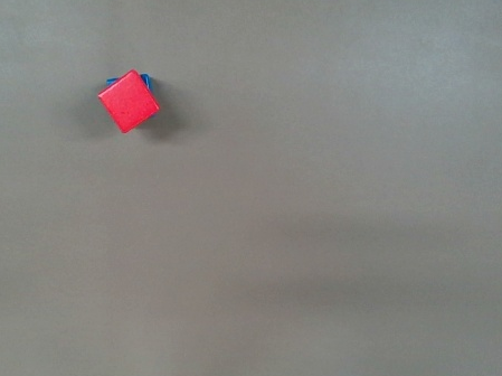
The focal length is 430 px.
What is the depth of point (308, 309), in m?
0.666
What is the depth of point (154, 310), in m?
0.655
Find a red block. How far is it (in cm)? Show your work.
Location: (129, 101)
Opposite edges: (116, 81), (142, 121)
Size in the image = √((142 − 116)² + (121 − 81)²) = 48 px
Physical size ≈ 4.9 cm
Distance from the camera = focal length × physical size ÷ size in the image = 430 × 4.9 ÷ 48 = 43.9 cm
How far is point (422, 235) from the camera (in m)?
0.635
